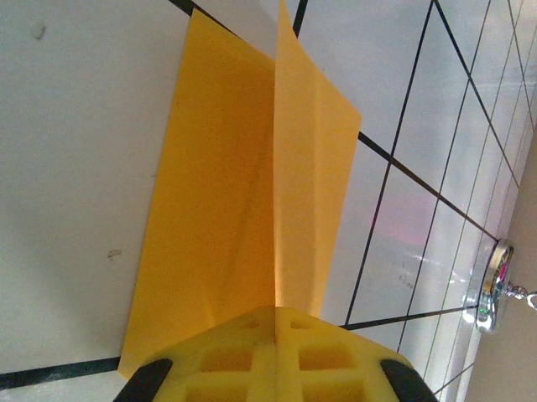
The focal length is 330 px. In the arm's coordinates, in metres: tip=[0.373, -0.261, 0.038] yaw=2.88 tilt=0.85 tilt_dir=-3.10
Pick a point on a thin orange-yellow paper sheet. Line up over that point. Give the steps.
Thin orange-yellow paper sheet: at (258, 151)
Where the gripper would land: (215, 292)
Error right in the image ≈ 0.020 m
Error up in the image ≈ 0.046 m
Image right, in the arm's axes = (cos(yaw), sin(yaw)) = (cos(2.88), sin(2.88)) = (-0.966, 0.259)
Image up, in the arm's axes = (-sin(yaw), cos(yaw)) = (-0.259, -0.966)
Move = error right * image right + error up * image up = 0.020 * (-0.966, 0.259) + 0.046 * (-0.259, -0.966) = (-0.031, -0.039) m
New position = tip + move = (0.373, -0.261) + (-0.031, -0.039) = (0.342, -0.300) m
Length of the move = sqrt((-0.031)^2 + (-0.039)^2) = 0.050 m
Lined up before the move (within 0.02 m)? 0.050 >= 0.02, so no
